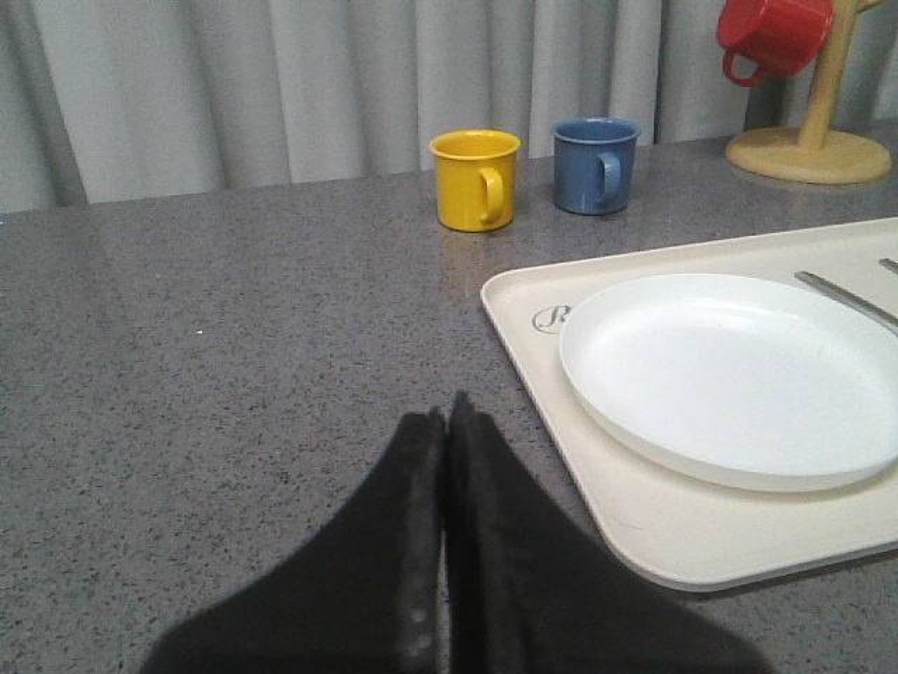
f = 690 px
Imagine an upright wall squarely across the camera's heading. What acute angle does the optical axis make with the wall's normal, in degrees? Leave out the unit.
32
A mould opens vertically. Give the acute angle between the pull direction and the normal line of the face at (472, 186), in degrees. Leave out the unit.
83
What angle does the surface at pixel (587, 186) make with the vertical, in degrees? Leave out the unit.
2
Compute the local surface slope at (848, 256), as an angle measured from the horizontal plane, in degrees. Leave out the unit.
2
